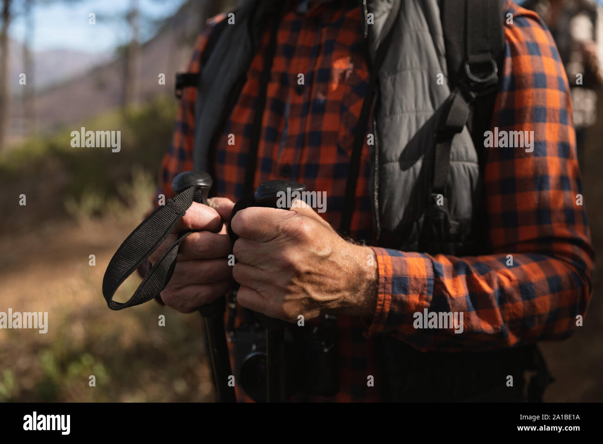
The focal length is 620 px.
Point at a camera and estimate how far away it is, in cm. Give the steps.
Position in the image: (298, 359)
Edge pixels: (234, 360), (337, 359)
Span in the image = √((337 − 234)² + (360 − 359)²) = 103 px
Real span ≈ 10.5 cm
Depth = focal length × real span ÷ span in the image = 620 × 10.5 ÷ 103 = 63.2 cm
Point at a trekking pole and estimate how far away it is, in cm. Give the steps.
Position in the image: (213, 307)
Edge pixels: (192, 171), (226, 401)
Span in the image = √((226 − 192)² + (401 − 171)²) = 232 px
Real span ≈ 22.7 cm
Depth = focal length × real span ÷ span in the image = 620 × 22.7 ÷ 232 = 60.7 cm
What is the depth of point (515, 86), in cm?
60.3
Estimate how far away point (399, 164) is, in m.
0.60
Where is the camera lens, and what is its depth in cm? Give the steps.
Position in the image: (254, 375)
Edge pixels: (253, 351), (255, 401)
Span in the image = √((255 − 253)² + (401 − 351)²) = 50 px
Real span ≈ 5.1 cm
Depth = focal length × real span ÷ span in the image = 620 × 5.1 ÷ 50 = 63.2 cm
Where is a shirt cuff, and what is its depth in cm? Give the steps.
Position in the image: (381, 293)
Edge pixels: (375, 335), (385, 249)
Span in the image = √((385 − 375)² + (335 − 249)²) = 87 px
Real span ≈ 7.9 cm
Depth = focal length × real span ÷ span in the image = 620 × 7.9 ÷ 87 = 56.3 cm
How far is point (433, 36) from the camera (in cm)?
62.0
